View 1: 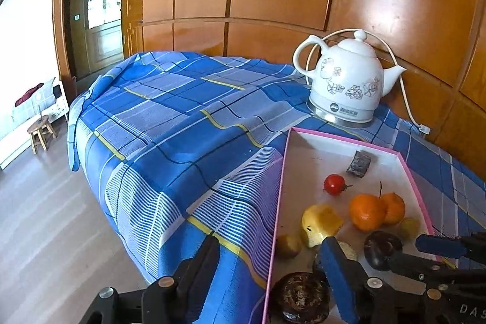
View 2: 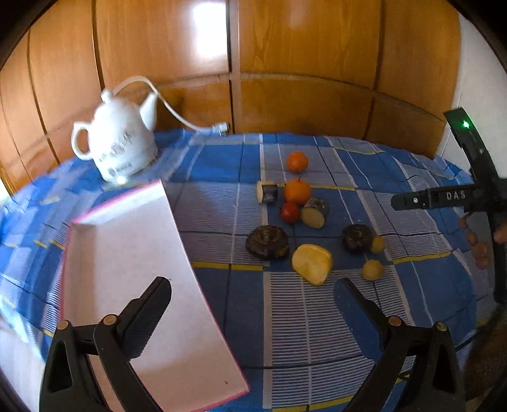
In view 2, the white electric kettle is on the left.
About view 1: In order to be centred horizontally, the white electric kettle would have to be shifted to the left.
